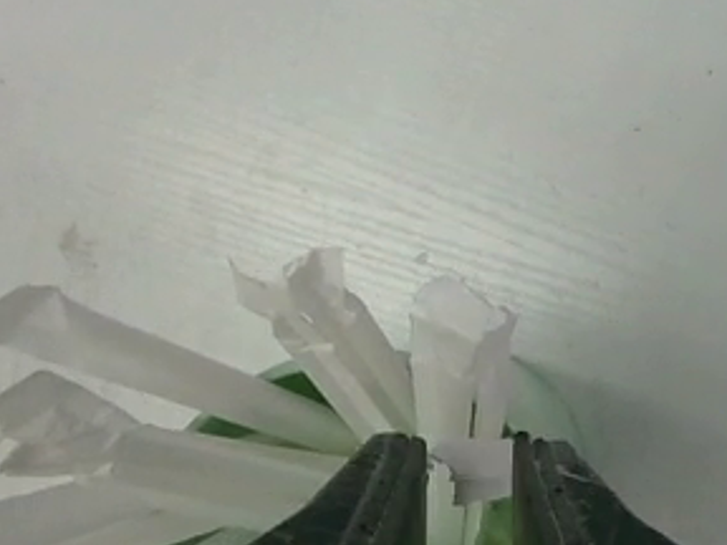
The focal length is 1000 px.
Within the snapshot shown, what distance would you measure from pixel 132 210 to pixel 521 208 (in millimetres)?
154

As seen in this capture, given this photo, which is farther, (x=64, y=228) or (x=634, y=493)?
(x=64, y=228)

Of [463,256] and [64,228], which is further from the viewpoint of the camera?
[64,228]

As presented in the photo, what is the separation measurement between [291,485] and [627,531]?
12.2 centimetres

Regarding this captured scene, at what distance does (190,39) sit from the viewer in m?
0.405

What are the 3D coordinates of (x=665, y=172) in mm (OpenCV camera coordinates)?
(112, -37, 360)

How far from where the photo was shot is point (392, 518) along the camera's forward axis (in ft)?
0.346

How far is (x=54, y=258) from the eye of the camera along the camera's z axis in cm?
41.4

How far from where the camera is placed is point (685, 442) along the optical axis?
35.3cm

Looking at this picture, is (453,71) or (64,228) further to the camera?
(64,228)

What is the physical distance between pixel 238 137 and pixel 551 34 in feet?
0.420

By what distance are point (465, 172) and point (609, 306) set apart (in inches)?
2.92

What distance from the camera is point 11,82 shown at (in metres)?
0.422

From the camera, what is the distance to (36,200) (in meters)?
0.417

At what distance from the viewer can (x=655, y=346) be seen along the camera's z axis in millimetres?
358

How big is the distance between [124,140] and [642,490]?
9.58 inches

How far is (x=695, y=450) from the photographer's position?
1.156 feet

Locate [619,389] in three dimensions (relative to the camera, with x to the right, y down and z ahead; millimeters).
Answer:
(95, 43, 360)

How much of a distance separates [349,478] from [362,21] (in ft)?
0.971

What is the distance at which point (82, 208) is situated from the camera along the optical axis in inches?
16.22

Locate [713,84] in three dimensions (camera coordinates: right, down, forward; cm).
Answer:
(13.0, -7.0, 35.8)
